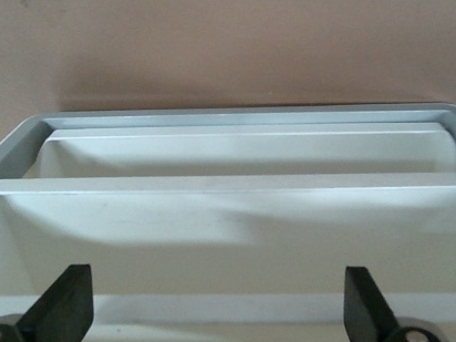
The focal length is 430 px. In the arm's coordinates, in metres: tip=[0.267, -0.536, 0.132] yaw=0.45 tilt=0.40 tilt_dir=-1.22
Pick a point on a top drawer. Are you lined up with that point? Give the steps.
Top drawer: pixel (220, 310)
Spot straight below the gripper: (218, 289)
Error right in the image ≈ 0.003 m
Error up in the image ≈ 0.005 m (measured parallel to the ground, though from here the point appears below the landing spot)
Image right, in the arm's axes = (cos(yaw), sin(yaw)) = (cos(0.45), sin(0.45)) = (0.900, 0.435)
Image up, in the arm's axes = (-sin(yaw), cos(yaw)) = (-0.435, 0.900)
Move = error right * image right + error up * image up = 0.003 * (0.900, 0.435) + 0.005 * (-0.435, 0.900) = (0.001, 0.006) m
Target = tip + move = (0.267, -0.536) + (0.001, 0.006) = (0.268, -0.530) m
Length of the move = sqrt(0.001^2 + 0.006^2) = 0.006 m
Lined up (within 0.02 m)? 0.006 < 0.02, so yes
